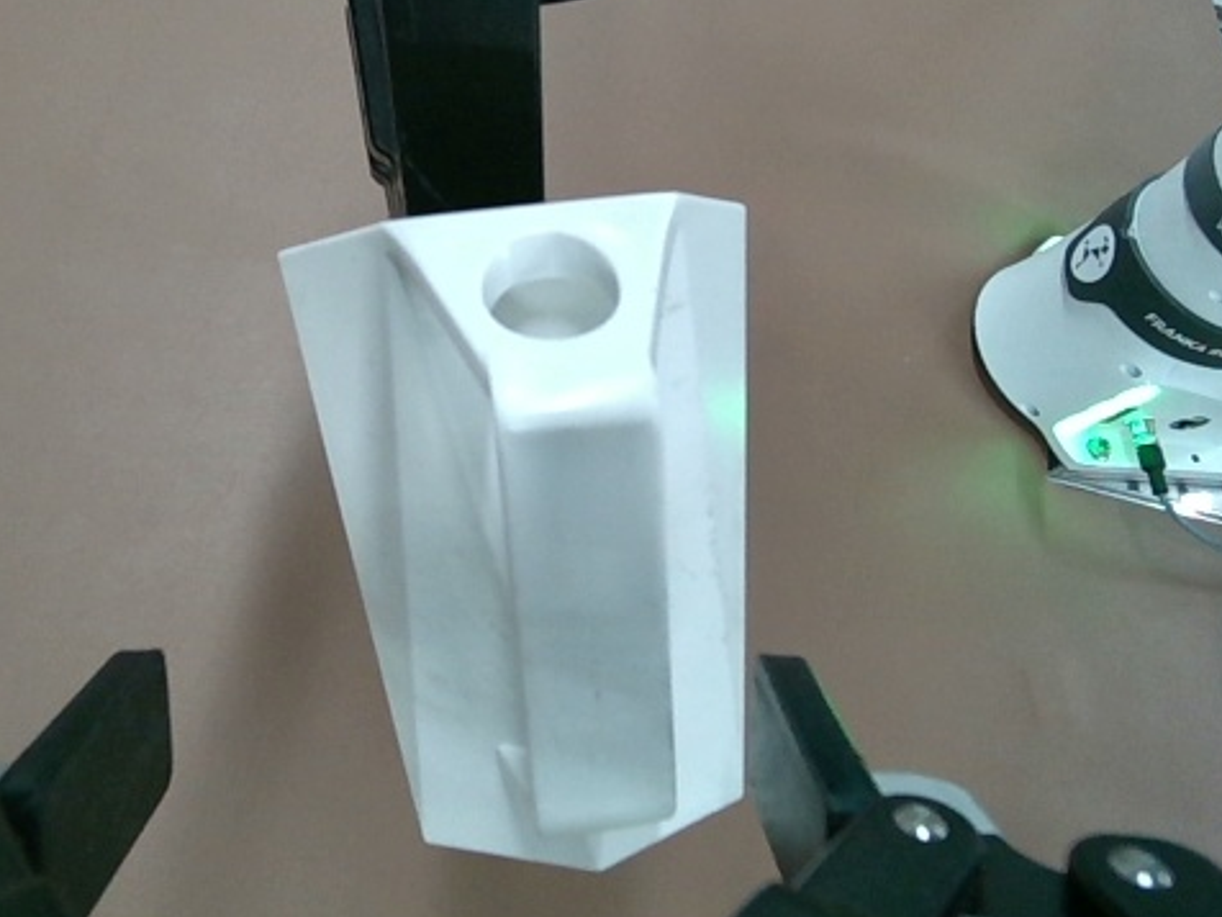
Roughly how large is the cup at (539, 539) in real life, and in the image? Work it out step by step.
Real span ≈ 12.8 cm
Opposite edges: (509, 209), (570, 866)
Span in pixels = √((570 - 509)² + (866 - 209)²) = 660 px
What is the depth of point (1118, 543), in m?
0.657
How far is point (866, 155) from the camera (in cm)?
75.9
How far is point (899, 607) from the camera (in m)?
0.608
